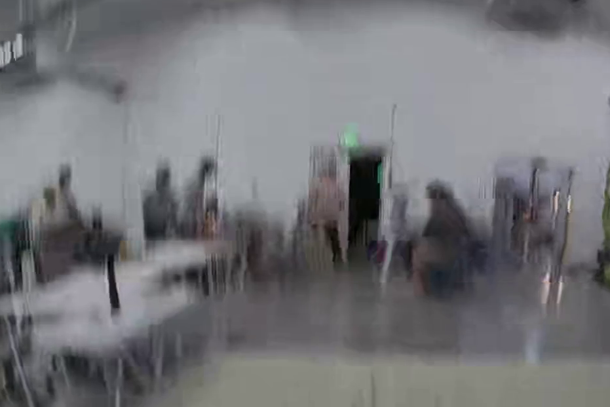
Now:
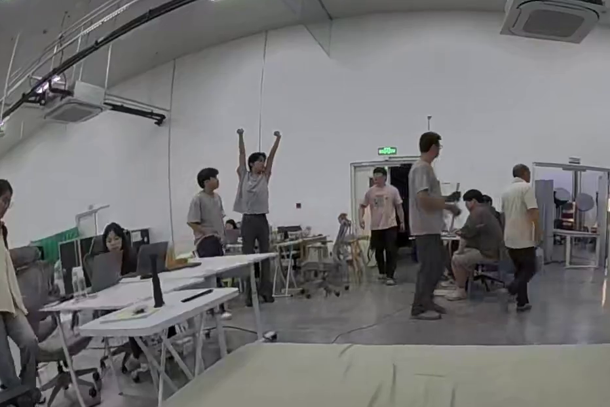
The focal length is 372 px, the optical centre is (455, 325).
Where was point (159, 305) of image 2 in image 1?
[116, 310]
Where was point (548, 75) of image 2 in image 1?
[518, 71]
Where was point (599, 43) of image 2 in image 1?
[570, 40]
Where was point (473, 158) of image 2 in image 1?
[431, 148]
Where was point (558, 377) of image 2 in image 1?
[540, 394]
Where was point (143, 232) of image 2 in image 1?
[95, 218]
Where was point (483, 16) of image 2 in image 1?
[457, 2]
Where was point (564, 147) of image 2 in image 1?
[527, 145]
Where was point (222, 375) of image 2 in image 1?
[184, 388]
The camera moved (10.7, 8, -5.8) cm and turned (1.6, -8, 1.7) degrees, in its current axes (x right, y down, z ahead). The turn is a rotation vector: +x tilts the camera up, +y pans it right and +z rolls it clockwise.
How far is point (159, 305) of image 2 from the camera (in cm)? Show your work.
Match in image 1: (116, 310)
Lens distortion: too large to triangulate
Estimated depth: about 114.5 cm
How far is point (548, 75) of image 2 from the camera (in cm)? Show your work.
Match in image 1: (518, 71)
Lens distortion: too large to triangulate
Estimated depth: about 622.2 cm
